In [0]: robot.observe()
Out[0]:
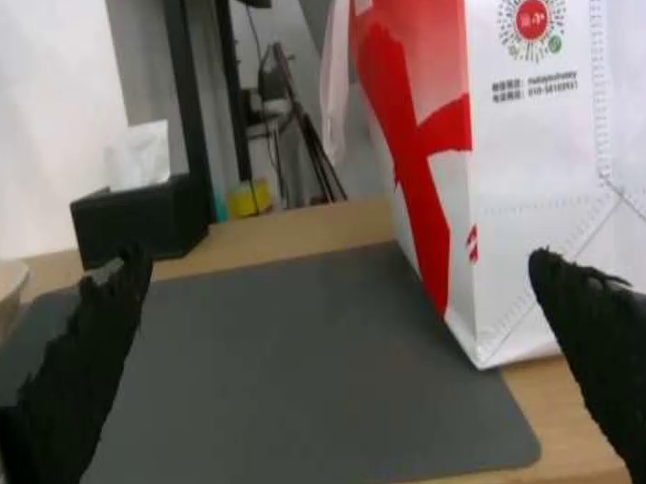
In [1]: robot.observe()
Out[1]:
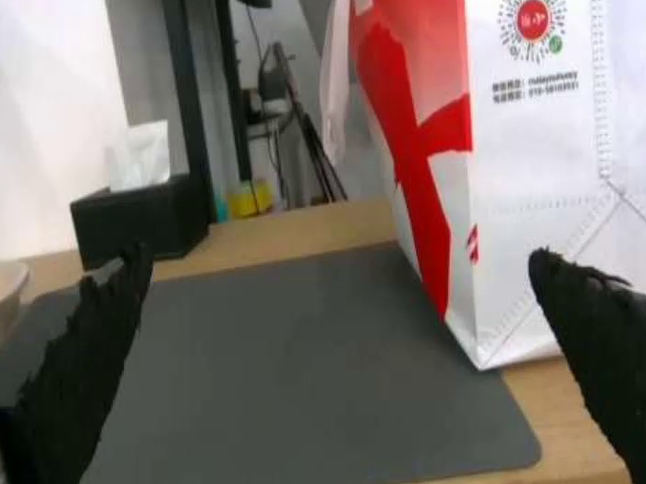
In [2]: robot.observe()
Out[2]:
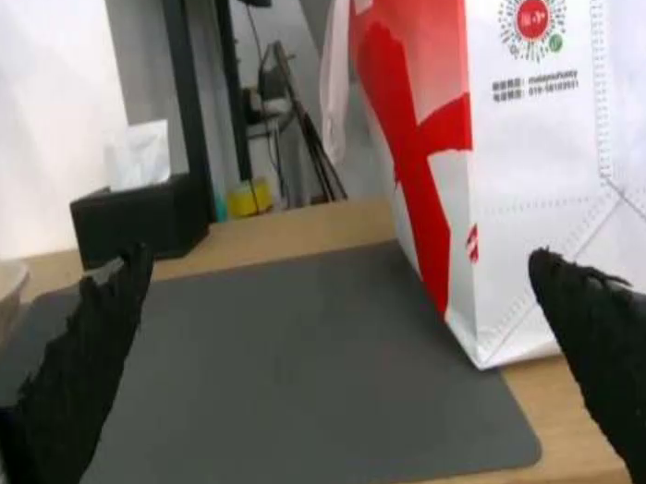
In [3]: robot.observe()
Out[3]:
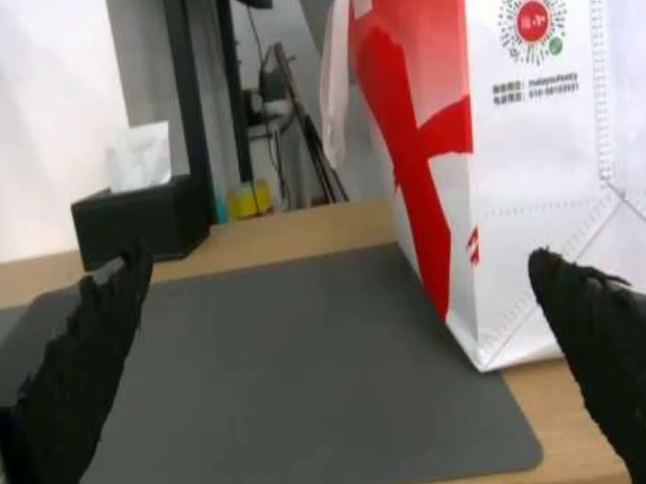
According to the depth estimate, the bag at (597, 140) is 33 cm from the camera.
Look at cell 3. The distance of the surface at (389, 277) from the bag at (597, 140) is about 27 cm.
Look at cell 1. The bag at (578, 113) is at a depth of 33 cm.
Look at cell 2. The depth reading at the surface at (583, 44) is 32 cm.
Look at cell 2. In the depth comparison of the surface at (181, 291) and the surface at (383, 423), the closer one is the surface at (383, 423).
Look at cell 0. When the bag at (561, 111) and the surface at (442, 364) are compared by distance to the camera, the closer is the bag at (561, 111).
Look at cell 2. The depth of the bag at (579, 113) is 33 cm.
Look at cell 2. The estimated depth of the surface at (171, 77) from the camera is 113 cm.
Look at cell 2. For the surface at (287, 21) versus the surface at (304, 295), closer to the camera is the surface at (304, 295).
